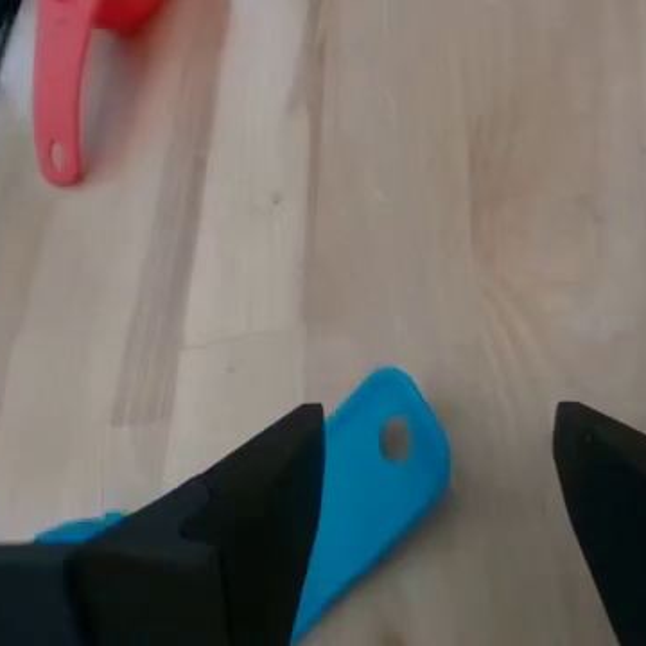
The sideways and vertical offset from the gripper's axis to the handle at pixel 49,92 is 5.7 inches left and 2.5 inches up.
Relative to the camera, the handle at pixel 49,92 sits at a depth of 9.2 inches.
